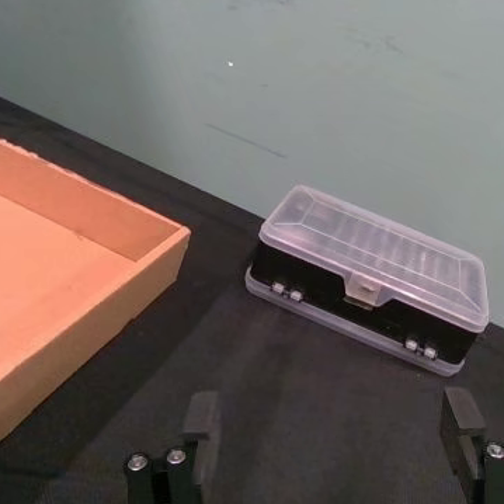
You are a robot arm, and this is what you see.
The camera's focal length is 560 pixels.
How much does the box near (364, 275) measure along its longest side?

around 15.0 cm

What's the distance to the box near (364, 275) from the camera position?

around 34.6 cm

